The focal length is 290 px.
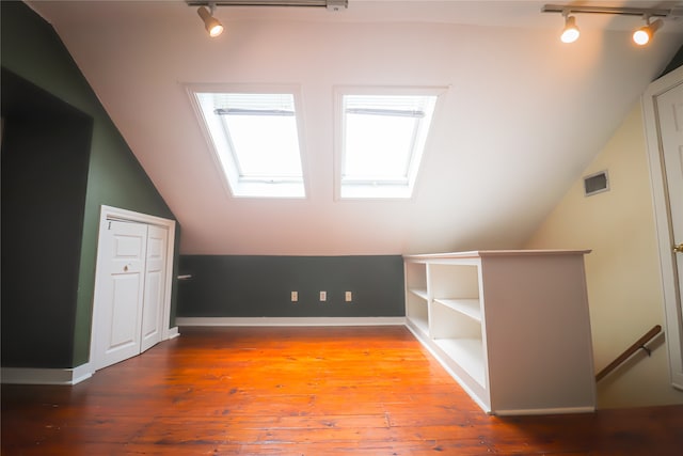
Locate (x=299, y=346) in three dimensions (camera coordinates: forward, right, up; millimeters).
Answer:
(2729, -399, -1122)

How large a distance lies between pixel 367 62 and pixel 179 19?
3.75 feet

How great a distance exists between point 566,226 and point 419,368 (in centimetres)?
211

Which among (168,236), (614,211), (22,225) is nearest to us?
(22,225)

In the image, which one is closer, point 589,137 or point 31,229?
point 31,229

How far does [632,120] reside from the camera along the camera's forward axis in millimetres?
2240

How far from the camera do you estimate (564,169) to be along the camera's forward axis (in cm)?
265

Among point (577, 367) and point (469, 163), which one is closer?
point (577, 367)

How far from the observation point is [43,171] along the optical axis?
6.56 feet

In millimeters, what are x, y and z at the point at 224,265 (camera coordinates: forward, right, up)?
(3547, -1439, -460)

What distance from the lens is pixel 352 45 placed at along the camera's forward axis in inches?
71.0

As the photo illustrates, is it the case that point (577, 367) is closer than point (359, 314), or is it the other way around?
point (577, 367)

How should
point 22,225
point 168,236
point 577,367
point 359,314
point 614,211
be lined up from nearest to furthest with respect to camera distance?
point 577,367 < point 22,225 < point 614,211 < point 168,236 < point 359,314

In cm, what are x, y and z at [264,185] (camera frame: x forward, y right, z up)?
(285, -77, 42)

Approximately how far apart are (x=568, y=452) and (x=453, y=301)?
48.9 inches

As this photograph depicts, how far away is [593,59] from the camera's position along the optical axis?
77.7 inches

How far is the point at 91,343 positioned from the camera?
2.06 metres

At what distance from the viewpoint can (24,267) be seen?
1.94 m

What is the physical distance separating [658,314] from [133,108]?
4053 millimetres

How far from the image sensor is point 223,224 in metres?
3.11

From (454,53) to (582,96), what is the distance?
3.73 ft

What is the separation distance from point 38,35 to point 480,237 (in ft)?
13.2

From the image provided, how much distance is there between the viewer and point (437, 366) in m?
2.22
